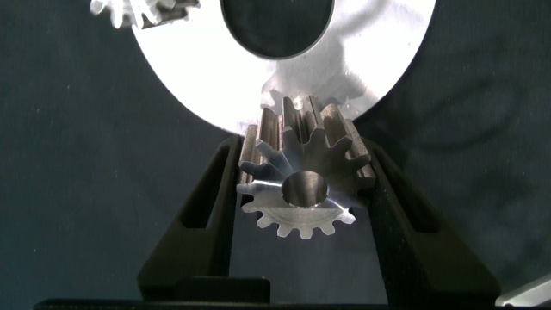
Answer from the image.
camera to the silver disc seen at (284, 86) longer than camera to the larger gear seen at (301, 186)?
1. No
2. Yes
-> 2
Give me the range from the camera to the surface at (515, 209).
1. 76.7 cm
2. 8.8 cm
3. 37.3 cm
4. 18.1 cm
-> 4
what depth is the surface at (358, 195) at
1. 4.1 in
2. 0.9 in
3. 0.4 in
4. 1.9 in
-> 1
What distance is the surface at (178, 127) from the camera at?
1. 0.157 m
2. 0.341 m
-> 1
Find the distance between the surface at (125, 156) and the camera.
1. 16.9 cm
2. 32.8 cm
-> 1
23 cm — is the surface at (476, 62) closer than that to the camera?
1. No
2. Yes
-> 2
